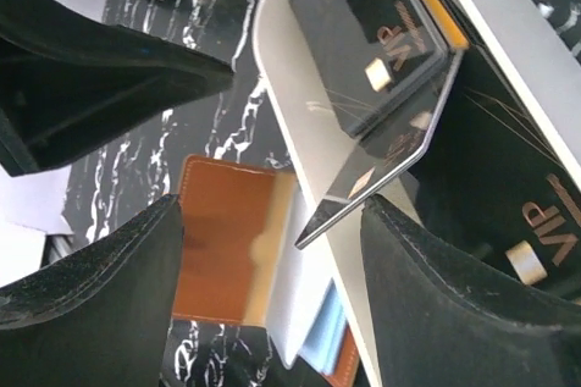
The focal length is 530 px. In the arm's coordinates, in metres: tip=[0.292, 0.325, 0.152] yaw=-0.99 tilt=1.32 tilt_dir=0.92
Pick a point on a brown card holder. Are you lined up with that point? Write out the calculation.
Brown card holder: pixel (234, 197)
Where the gripper would land, going straight down: (517, 232)
Error right in the picture ≈ -0.157 m
Error up in the picture ≈ 0.034 m
Picture right, in the arm's axes = (cos(yaw), sin(yaw)) = (cos(-0.99), sin(-0.99)) = (0.549, -0.836)
Picture up, in the arm's axes = (-sin(yaw), cos(yaw)) = (0.836, 0.549)
Move = error right * picture right + error up * picture up = -0.157 * (0.549, -0.836) + 0.034 * (0.836, 0.549) = (-0.058, 0.150) m
New position = tip + move = (0.292, 0.325) + (-0.058, 0.150) = (0.234, 0.475) m
Length of the move = sqrt((-0.058)^2 + 0.150^2) = 0.161 m
Lined up (within 0.02 m)? 0.161 >= 0.02, so no
